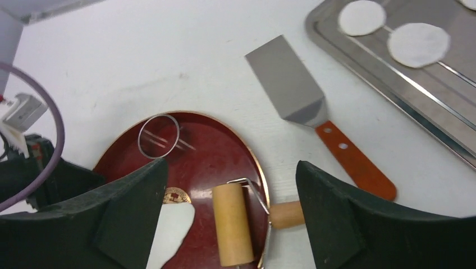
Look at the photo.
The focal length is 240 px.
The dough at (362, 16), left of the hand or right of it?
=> right
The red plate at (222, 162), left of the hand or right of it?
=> left
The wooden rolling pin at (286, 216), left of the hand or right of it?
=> right
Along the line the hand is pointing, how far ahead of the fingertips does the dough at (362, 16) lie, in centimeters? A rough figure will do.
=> Around 29 centimeters to go.
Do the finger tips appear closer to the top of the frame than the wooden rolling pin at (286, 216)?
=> Yep.
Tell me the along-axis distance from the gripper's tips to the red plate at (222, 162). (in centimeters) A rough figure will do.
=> 12 centimeters from the fingertips.
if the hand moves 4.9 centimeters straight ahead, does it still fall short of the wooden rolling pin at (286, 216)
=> nope
